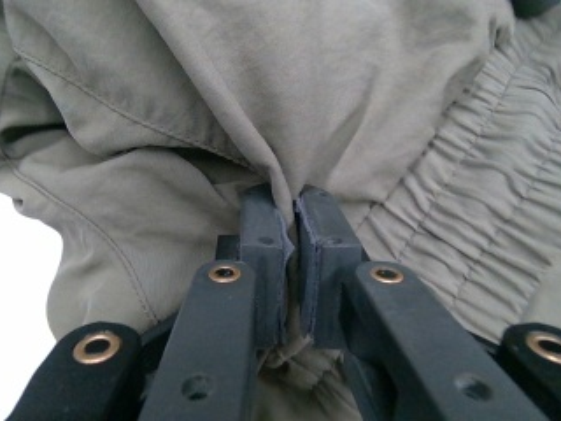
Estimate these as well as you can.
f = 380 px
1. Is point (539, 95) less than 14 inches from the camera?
yes
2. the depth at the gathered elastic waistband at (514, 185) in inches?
6.4 inches
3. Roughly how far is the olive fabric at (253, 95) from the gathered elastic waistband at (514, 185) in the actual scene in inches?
4.9 inches
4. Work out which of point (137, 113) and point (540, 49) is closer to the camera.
point (137, 113)
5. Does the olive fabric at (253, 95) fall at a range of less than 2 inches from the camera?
no
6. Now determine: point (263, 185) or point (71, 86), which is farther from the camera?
point (263, 185)
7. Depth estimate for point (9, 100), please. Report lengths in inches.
4.4 inches
